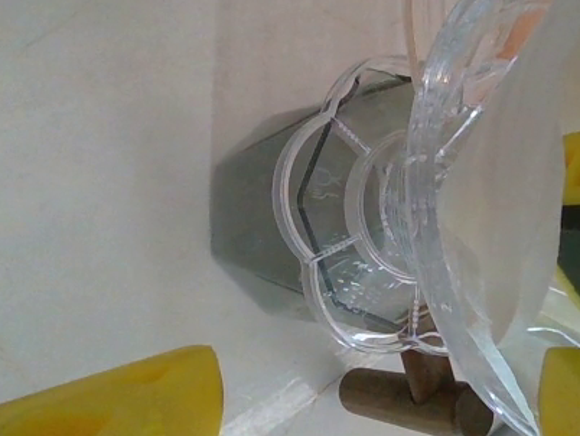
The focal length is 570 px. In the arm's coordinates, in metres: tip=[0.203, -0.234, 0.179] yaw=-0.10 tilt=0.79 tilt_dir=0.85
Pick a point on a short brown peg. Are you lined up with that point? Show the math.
Short brown peg: at (407, 403)
Spot straight below the gripper: (179, 309)
Gap right in the image ≈ 0.070 m
Gap up in the image ≈ -0.033 m
Image right, in the arm's axes = (cos(yaw), sin(yaw)) = (cos(-0.10), sin(-0.10)) = (0.995, -0.100)
Image up, in the arm's axes = (-sin(yaw), cos(yaw)) = (0.100, 0.995)
Move = gap right × image right + gap up × image up = 0.070 × (0.995, -0.100) + (-0.033) × (0.100, 0.995) = (0.066, -0.040) m
Target = tip + move = (0.203, -0.234) + (0.066, -0.040) = (0.269, -0.274) m
Length of the move = √(0.066² + (-0.040)²) = 0.077 m
Lined up (within 0.02 m)? 0.077 ≥ 0.02, so no
